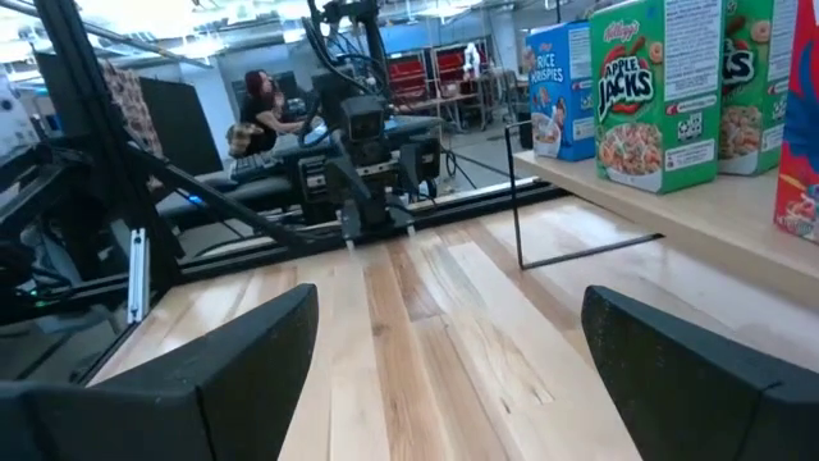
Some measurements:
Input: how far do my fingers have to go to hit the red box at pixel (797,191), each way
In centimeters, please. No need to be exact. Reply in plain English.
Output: The arm brings its fingertips to the red box at pixel (797,191) by translating the gripper 16 centimeters right, 1 centimeter up and 9 centimeters forward.
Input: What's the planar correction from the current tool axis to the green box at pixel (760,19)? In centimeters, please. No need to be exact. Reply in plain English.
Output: The in-plane displacement from the gripper axis to the green box at pixel (760,19) amounts to 20 centimeters right and 9 centimeters up.
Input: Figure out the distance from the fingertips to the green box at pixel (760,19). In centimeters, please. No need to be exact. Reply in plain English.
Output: From the fingertips, the distance to the green box at pixel (760,19) comes to 28 centimeters.
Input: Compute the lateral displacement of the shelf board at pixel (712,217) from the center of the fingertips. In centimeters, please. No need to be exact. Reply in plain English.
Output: Centering the tool tip on the shelf board at pixel (712,217) calls for a sideways translation of 16 centimeters right.
